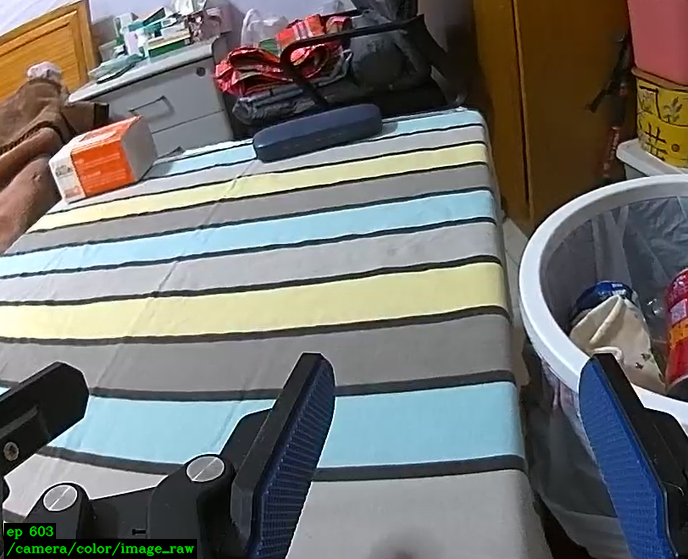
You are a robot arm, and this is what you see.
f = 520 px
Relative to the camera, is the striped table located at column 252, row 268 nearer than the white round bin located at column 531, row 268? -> no
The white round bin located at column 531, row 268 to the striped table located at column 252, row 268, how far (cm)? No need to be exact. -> 20
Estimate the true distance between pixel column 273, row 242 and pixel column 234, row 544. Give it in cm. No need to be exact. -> 34
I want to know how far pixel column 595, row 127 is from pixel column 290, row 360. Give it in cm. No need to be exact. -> 96
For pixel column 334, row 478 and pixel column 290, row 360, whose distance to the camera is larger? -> pixel column 290, row 360
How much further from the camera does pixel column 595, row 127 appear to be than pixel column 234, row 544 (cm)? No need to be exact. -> 90
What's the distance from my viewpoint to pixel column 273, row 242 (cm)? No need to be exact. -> 41
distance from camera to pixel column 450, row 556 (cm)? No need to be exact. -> 17
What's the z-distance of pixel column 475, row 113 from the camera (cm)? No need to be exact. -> 55
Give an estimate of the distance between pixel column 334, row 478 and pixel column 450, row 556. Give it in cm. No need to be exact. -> 6
